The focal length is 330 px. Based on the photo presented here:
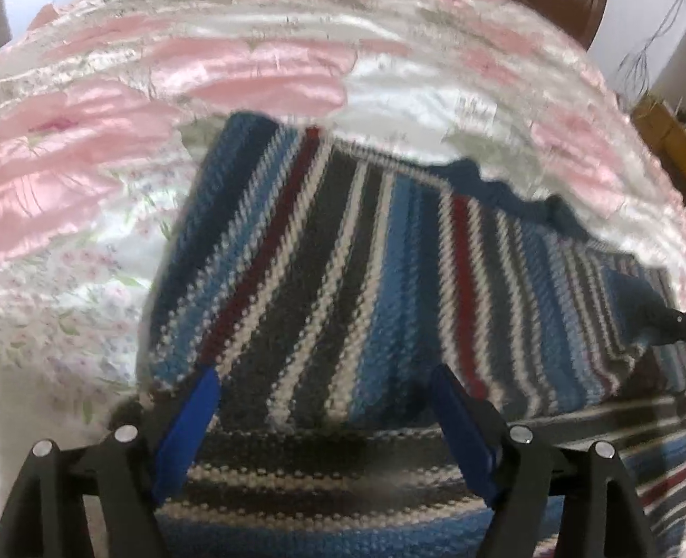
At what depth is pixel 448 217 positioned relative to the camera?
20.0 centimetres

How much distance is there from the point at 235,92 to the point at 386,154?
0.131 meters

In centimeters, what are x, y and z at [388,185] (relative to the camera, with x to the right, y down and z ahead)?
(3.0, -6.0, 20.2)

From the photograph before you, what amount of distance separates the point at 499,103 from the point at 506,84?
0.201 meters

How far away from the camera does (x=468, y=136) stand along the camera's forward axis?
295 millimetres

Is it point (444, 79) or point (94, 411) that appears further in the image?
point (444, 79)

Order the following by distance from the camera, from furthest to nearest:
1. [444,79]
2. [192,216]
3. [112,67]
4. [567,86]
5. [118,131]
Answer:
1. [567,86]
2. [444,79]
3. [112,67]
4. [118,131]
5. [192,216]

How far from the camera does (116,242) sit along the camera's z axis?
135mm

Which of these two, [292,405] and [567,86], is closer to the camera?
[292,405]

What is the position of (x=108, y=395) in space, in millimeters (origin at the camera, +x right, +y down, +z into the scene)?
(-95, 47, 101)

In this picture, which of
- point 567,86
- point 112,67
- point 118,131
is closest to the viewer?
point 118,131

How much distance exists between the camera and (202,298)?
0.402 ft

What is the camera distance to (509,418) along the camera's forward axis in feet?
0.442

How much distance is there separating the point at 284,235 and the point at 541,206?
26.9cm

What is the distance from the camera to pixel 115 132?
0.543ft

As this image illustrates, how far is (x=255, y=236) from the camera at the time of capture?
5.89 inches

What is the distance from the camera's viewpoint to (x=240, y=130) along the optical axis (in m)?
0.176

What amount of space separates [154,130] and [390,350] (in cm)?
20.3

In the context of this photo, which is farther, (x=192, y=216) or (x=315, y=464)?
(x=192, y=216)

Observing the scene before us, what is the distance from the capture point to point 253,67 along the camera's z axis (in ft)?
0.769

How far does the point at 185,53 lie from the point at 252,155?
17.7 centimetres

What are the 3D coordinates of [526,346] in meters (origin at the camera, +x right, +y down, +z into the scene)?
(0.106, 0.037, 0.162)

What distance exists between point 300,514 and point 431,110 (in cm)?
33.4
